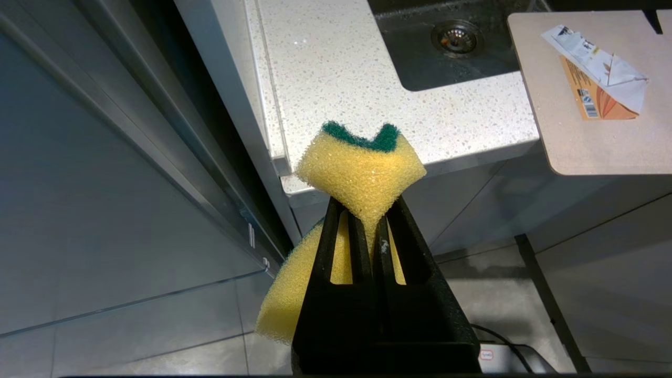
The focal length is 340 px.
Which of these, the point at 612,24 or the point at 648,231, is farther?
the point at 648,231

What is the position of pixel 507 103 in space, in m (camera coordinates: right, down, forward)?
(0.199, -0.107, 0.402)

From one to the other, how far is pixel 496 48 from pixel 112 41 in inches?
30.44

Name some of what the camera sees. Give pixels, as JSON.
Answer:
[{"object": "tiled floor", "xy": [131, 335]}, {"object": "yellow-and-green sponge", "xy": [363, 173]}]

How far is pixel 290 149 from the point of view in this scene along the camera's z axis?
379 mm

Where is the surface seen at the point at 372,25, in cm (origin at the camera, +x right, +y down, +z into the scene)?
(4.4, -22.6, 45.6)

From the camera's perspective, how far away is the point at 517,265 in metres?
1.189

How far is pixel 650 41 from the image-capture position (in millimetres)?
443

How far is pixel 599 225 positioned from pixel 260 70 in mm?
853

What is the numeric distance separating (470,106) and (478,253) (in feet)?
3.060

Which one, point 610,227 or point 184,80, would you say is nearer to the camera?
point 184,80

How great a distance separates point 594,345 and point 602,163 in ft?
2.825

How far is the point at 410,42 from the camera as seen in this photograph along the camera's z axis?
29.36 inches

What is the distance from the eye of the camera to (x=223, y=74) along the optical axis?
0.689ft

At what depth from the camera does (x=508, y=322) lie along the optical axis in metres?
1.114

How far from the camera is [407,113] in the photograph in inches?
15.67

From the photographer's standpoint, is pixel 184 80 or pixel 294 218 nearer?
pixel 184 80

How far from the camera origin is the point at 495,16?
78.1 centimetres
